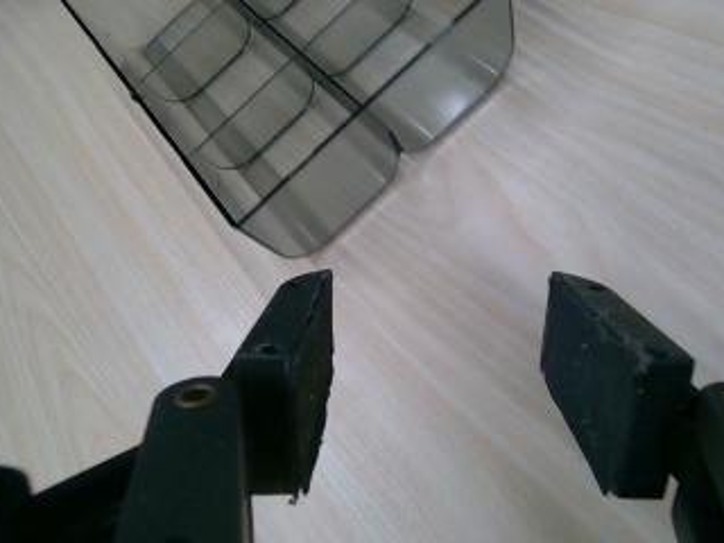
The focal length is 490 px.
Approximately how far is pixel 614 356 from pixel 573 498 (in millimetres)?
94

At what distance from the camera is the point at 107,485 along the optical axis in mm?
63

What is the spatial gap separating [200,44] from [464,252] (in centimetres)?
19.0

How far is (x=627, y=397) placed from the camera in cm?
6.9

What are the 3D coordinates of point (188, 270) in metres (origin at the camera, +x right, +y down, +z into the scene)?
(-0.076, -0.001, 0.222)

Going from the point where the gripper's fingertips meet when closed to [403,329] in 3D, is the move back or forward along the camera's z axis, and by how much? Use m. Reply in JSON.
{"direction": "forward", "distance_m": 0.067}

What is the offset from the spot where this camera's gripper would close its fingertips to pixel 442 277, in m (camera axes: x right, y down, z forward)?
(0.014, -0.004, 0.068)

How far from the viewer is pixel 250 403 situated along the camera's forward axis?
0.071m

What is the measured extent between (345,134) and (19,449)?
201 millimetres

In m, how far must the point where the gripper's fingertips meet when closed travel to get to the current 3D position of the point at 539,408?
0.071

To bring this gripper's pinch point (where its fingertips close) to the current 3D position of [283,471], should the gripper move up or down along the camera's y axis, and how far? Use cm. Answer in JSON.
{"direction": "down", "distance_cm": 2.3}

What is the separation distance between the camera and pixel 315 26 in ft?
0.790

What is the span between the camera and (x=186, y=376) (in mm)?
206

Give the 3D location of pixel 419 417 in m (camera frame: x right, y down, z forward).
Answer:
(0.020, 0.050, 0.167)

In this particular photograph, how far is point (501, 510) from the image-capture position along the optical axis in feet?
0.491

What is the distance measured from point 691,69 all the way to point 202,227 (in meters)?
0.207

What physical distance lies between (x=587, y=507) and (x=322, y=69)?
0.205 meters

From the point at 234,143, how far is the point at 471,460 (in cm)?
17.3

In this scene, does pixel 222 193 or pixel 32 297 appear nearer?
pixel 222 193

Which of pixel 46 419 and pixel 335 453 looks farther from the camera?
pixel 46 419

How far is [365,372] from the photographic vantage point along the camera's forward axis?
17.9 cm

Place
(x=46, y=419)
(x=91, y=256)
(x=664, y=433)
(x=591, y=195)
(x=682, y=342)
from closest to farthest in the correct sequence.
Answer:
1. (x=664, y=433)
2. (x=682, y=342)
3. (x=591, y=195)
4. (x=46, y=419)
5. (x=91, y=256)

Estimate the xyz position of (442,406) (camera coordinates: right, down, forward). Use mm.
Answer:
(28, 46, 166)

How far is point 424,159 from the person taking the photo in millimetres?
198

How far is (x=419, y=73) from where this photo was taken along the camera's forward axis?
0.531 feet

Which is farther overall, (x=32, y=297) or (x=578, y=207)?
(x=32, y=297)

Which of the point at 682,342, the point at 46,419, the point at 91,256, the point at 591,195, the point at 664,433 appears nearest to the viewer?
the point at 664,433
